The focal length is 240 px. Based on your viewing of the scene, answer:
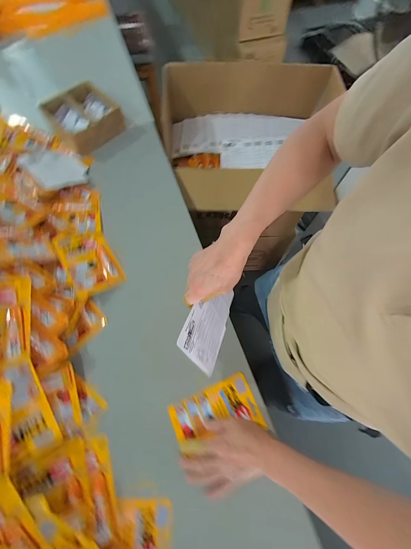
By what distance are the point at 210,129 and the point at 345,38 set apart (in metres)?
1.92

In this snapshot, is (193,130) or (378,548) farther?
(193,130)

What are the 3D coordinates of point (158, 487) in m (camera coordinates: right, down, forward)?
(-0.088, 0.393, 0.434)

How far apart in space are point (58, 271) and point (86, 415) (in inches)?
11.90

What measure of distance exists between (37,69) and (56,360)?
1.18m

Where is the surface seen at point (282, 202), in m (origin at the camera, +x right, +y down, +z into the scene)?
(0.109, -0.103, 0.333)

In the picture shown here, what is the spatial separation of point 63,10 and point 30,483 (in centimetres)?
159.4

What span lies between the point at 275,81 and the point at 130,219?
62.6 centimetres

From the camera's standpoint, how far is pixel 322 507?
31.4 centimetres

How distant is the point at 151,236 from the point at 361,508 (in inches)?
27.41

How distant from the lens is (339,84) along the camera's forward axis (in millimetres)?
762

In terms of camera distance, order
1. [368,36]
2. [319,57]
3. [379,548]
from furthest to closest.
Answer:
[319,57] > [368,36] > [379,548]

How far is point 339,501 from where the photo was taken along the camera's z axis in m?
0.31

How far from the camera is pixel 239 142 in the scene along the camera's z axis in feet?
2.58

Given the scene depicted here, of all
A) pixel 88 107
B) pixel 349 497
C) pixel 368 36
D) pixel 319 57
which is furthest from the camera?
pixel 319 57

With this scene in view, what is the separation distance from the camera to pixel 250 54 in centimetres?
156.0

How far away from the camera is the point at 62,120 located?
67.4 cm

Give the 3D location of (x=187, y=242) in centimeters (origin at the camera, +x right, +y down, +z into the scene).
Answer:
(-5.8, -10.6, 76.6)

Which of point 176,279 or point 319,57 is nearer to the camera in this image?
point 176,279

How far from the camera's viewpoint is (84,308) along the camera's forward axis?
512mm

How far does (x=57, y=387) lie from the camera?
43.6 cm

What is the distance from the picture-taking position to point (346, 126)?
247mm

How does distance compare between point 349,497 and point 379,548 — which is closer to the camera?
point 379,548
